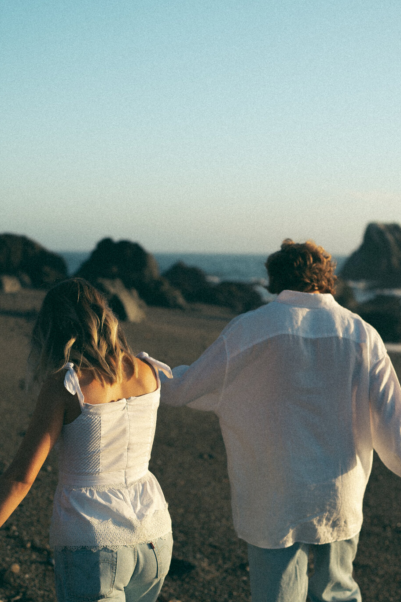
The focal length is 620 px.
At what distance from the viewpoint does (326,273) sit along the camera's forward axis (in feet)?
7.45

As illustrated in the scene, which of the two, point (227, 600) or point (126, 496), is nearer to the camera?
point (126, 496)

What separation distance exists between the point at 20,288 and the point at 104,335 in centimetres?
1592

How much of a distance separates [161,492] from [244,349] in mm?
561

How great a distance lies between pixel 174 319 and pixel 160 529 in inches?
539

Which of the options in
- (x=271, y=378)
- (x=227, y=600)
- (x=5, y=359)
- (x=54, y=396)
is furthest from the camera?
(x=5, y=359)

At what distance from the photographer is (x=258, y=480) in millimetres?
2159

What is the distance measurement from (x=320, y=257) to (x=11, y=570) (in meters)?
2.40

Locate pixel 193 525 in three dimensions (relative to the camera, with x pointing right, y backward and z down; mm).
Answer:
(-45, -4118, 1507)

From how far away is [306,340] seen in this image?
6.88 ft

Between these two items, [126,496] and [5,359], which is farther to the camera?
[5,359]

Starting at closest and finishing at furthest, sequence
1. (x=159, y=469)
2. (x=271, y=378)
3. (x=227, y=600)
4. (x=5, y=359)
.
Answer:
(x=271, y=378) < (x=227, y=600) < (x=159, y=469) < (x=5, y=359)

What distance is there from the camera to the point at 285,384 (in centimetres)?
210

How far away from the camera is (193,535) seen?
13.0 ft

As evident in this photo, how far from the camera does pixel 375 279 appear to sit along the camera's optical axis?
69331mm

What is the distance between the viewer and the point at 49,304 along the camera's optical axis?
5.76ft

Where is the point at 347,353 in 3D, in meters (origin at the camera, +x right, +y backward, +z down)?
(0.50, -2.11, 0.18)

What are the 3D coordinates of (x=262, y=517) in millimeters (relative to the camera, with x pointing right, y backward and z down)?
(214, -2106, 746)

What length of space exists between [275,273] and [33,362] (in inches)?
37.1

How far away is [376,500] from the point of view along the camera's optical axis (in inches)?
187

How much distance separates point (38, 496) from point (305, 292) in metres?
3.00

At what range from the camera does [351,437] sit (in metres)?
2.17
